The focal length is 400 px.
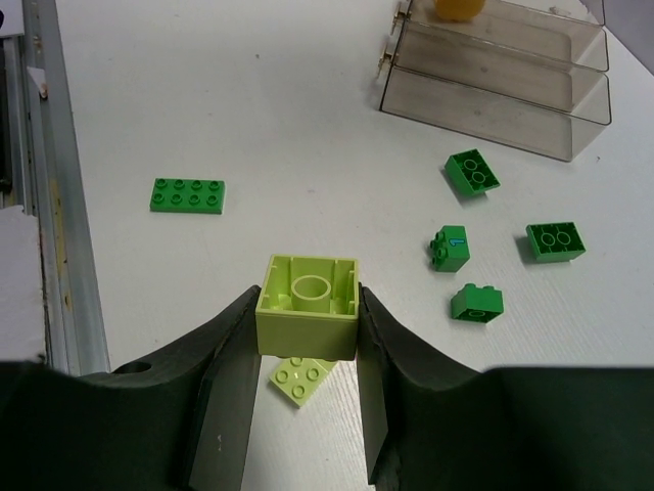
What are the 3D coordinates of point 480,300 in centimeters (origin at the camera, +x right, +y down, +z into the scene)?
(12.5, 3.9, 32.5)

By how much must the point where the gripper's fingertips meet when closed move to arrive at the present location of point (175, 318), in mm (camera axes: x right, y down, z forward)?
(-118, 38, 178)

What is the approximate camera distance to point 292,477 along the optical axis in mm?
284

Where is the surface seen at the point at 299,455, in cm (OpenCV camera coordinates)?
(-2.0, 14.9, 29.1)

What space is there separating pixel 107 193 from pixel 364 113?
27.7 centimetres

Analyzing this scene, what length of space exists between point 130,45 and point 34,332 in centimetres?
34.2

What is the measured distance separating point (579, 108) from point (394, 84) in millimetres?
215

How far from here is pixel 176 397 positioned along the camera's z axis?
62mm

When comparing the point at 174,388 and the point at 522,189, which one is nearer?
the point at 174,388

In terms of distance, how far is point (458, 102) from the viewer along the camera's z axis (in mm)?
464

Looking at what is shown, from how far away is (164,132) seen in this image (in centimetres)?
41.1

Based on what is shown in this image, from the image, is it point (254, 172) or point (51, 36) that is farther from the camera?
point (51, 36)

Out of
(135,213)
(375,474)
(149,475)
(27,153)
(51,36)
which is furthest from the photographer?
(51,36)

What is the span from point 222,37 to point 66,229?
0.289 m

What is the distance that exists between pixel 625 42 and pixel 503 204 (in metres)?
0.358

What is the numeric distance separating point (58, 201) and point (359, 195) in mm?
288

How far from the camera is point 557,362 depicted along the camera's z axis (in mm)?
339

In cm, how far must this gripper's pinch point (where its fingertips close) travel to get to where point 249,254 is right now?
21.8

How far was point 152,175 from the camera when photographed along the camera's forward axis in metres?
0.386

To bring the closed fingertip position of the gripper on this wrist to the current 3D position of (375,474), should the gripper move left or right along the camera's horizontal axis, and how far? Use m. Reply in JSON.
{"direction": "right", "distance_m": 0.017}

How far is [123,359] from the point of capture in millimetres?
309

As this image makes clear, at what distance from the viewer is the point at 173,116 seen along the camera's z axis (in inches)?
16.59

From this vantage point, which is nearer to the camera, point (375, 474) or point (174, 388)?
point (174, 388)

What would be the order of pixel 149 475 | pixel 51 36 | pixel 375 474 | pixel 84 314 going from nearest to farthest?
pixel 149 475
pixel 375 474
pixel 84 314
pixel 51 36

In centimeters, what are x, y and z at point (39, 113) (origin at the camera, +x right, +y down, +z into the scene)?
(-31.0, -14.9, 42.6)

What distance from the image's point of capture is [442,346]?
33.6 cm

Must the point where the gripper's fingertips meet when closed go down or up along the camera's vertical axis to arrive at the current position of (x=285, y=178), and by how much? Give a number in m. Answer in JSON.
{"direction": "up", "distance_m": 0.089}
